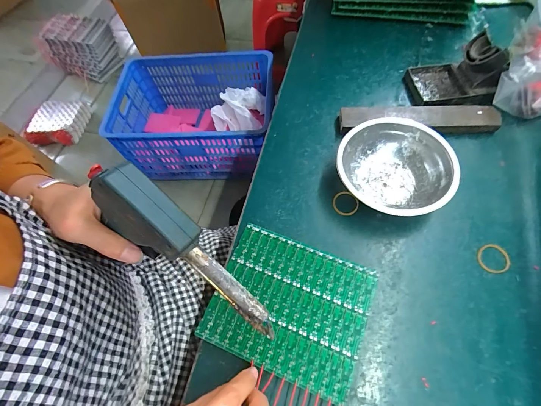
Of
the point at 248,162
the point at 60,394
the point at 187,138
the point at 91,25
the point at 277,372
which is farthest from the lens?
the point at 91,25

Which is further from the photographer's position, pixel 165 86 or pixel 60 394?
pixel 165 86

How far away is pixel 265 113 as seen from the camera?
1.128 meters

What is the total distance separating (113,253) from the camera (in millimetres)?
237

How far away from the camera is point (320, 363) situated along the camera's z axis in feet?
0.835

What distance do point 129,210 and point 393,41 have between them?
0.471 metres

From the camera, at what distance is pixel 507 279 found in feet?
0.938

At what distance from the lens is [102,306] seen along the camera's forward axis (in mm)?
263

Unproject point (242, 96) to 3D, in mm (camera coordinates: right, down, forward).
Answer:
(-111, -426, 1109)

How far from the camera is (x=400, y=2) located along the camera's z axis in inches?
17.96

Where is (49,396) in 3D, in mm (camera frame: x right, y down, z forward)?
(-153, 134, 191)

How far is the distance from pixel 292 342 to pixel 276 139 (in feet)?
0.817

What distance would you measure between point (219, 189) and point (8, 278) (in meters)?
0.963

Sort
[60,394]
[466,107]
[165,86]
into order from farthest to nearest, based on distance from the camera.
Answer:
[165,86] > [466,107] > [60,394]

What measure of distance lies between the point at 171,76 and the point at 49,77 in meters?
0.849

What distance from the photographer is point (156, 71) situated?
1105 millimetres

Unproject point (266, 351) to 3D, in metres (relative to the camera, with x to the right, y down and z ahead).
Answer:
(-0.004, 0.140, 0.261)

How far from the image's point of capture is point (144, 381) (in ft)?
1.042

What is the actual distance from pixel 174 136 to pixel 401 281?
32.34 inches

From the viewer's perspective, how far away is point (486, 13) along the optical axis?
46.5cm

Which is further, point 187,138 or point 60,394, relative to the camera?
point 187,138

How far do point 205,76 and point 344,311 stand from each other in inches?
42.92

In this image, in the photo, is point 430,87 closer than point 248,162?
Yes
